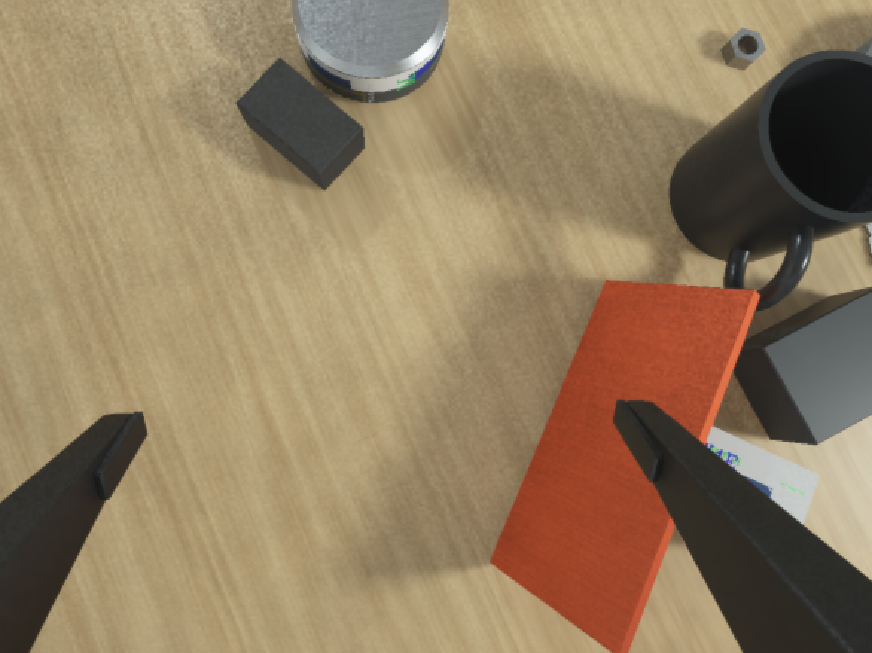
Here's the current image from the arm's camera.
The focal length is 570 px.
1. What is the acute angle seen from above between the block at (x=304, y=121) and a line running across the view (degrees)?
40
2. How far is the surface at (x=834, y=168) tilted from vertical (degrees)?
1
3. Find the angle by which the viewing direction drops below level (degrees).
82
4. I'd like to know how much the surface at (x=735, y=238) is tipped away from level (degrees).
89
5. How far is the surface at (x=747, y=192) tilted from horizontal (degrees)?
89
